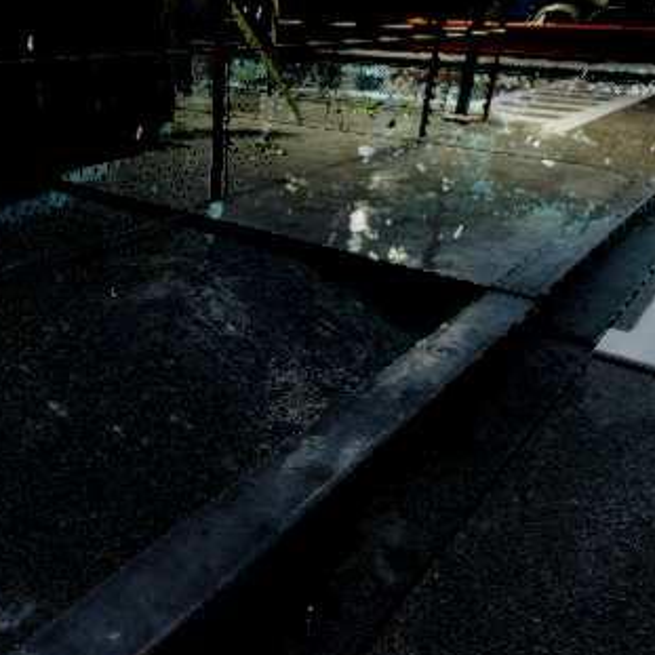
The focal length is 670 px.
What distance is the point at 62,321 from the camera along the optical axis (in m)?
4.26

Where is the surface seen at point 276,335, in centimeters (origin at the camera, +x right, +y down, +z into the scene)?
(-39, 7, 480)

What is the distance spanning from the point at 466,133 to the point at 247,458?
384 inches

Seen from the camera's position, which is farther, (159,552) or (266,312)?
(266,312)

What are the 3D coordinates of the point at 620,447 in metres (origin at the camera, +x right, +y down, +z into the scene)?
(1.48, 0.65, 3.82)

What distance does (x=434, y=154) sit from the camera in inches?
376

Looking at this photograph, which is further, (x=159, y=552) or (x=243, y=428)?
(x=243, y=428)

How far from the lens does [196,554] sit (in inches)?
89.7

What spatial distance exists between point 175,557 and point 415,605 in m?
0.96

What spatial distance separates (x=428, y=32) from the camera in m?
30.2

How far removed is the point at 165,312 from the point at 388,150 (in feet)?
19.3

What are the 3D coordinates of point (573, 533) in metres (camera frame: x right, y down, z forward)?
(1.04, 0.92, 3.12)

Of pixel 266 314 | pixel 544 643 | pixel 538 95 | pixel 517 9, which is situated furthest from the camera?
pixel 517 9

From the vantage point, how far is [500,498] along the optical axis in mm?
3290

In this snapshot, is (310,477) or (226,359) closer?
(310,477)

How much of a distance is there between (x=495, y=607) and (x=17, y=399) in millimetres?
2542

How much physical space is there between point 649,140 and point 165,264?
35.1 feet

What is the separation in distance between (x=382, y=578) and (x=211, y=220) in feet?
14.1

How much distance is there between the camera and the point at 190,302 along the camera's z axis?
187 inches

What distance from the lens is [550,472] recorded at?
3.53 meters

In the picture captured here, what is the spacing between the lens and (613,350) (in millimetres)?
4947

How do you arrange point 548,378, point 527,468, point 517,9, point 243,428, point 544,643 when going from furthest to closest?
point 517,9, point 548,378, point 243,428, point 527,468, point 544,643

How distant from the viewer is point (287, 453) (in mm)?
2907
